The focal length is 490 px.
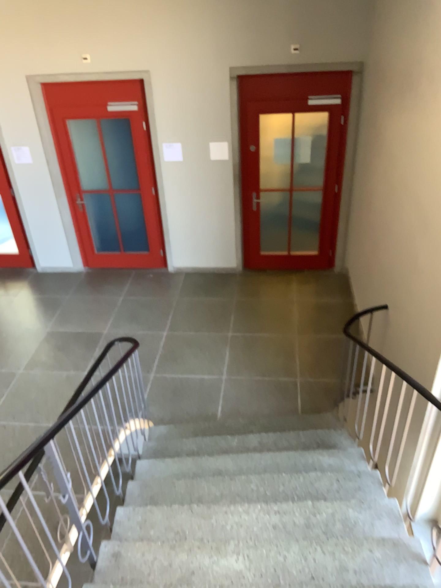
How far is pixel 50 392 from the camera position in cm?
473

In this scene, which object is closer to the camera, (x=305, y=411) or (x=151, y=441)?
(x=151, y=441)

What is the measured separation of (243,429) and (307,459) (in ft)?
2.46

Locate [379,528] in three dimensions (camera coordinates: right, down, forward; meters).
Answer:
(0.85, 1.29, 2.65)

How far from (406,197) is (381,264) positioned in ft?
2.78

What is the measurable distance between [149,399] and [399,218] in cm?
271

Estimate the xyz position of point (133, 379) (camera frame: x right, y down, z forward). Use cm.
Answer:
(-59, 63, 339)

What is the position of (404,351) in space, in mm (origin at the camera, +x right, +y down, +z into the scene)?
(1329, 459, 3559)

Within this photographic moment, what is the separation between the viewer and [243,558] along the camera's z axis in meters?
2.47

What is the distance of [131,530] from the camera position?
270 cm

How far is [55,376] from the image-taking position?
4.94 meters

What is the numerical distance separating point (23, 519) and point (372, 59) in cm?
492

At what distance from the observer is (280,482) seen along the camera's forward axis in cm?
314

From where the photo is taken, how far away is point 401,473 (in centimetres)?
347

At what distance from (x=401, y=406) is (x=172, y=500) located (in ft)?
5.38

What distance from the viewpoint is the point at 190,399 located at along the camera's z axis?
4590 millimetres

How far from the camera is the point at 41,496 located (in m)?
3.47

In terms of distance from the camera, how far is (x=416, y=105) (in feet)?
10.9

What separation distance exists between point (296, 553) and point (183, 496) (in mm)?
786
